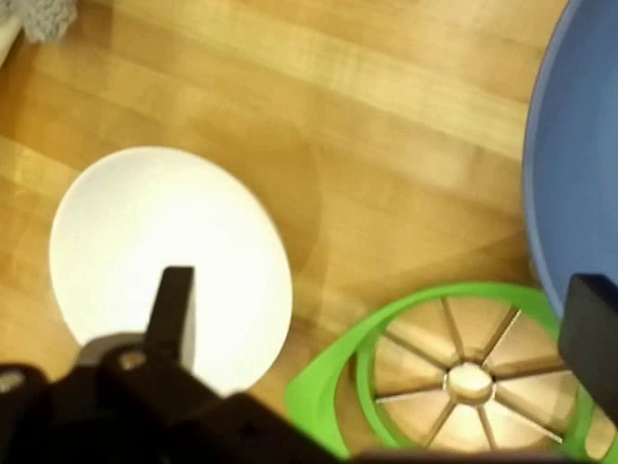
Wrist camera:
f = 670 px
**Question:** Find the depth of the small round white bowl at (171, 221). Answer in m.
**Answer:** approx. 0.389 m

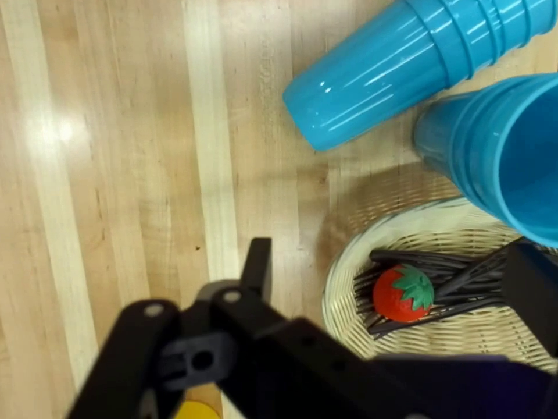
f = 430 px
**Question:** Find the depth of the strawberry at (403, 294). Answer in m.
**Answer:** approx. 0.314 m

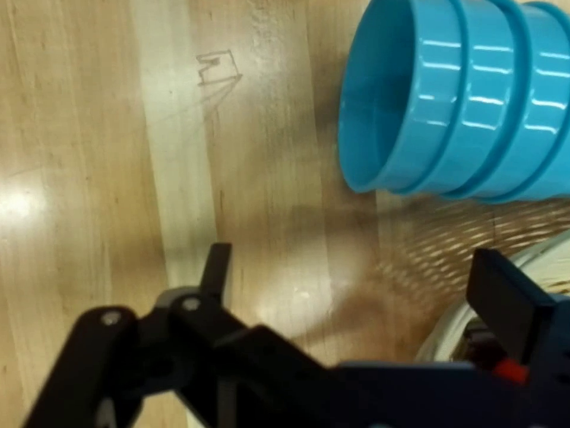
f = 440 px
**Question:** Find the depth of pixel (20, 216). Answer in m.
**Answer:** approx. 0.206 m

